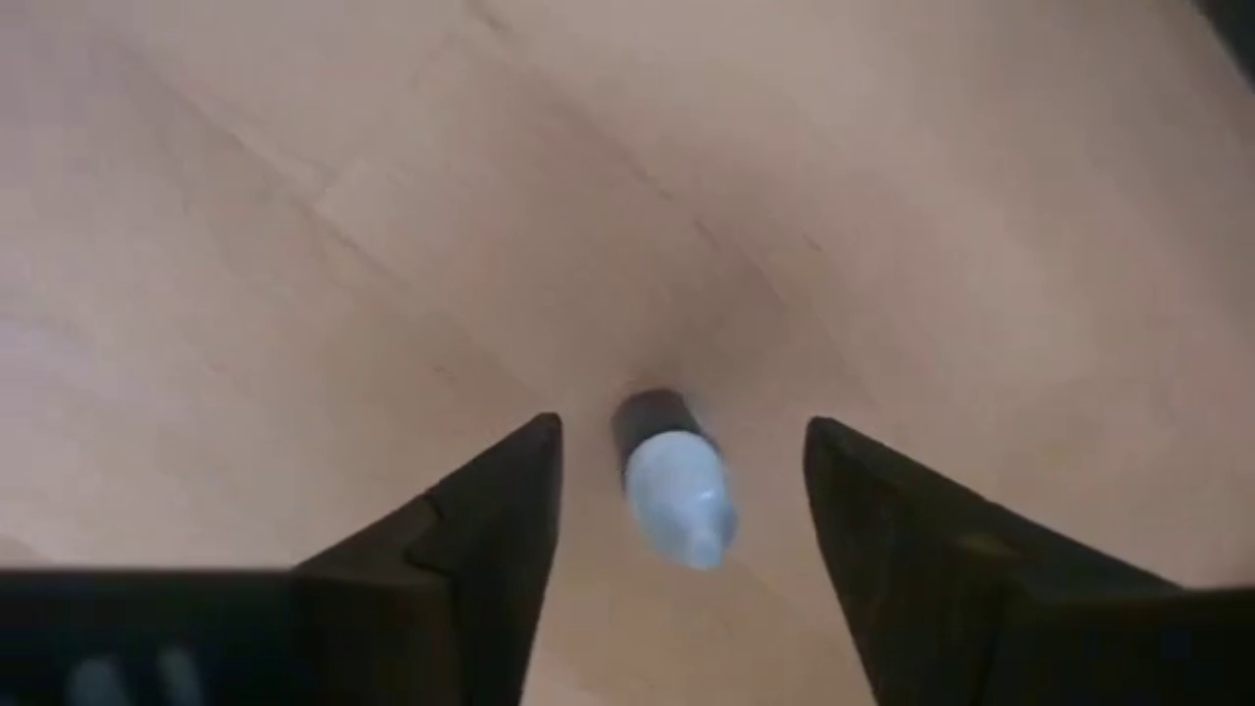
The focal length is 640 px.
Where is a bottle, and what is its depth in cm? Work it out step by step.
Position in the image: (673, 461)
Edges: (625, 493), (724, 468)
Span in pixels = √((724 − 625)² + (493 − 468)²) = 102 px
Physical span ≈ 1.7 cm
Depth = focal length × physical span ÷ span in pixels = 640 × 1.7 ÷ 102 = 10.7 cm
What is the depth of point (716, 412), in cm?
13.3
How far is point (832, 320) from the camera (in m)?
0.13
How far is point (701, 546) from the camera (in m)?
0.09
